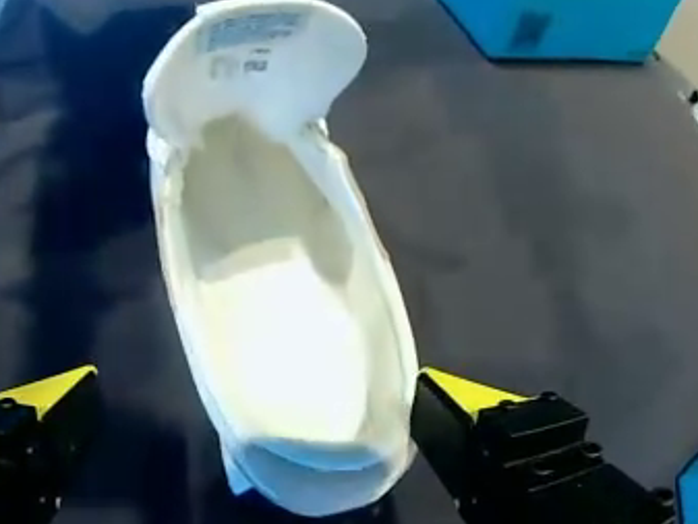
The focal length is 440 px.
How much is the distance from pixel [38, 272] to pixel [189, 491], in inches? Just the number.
6.7
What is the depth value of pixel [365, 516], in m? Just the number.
0.208
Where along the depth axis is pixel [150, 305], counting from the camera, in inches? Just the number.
9.3
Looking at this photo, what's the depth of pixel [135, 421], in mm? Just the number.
208
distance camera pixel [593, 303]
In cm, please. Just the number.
28.5
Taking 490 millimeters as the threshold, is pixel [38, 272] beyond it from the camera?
no
